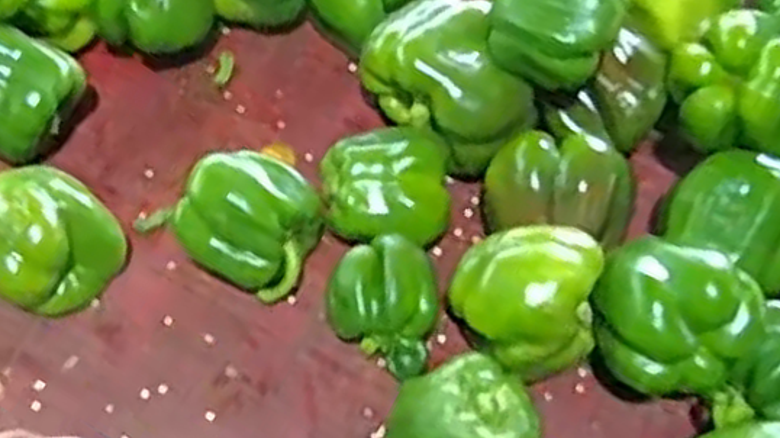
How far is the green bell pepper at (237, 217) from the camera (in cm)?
56.7
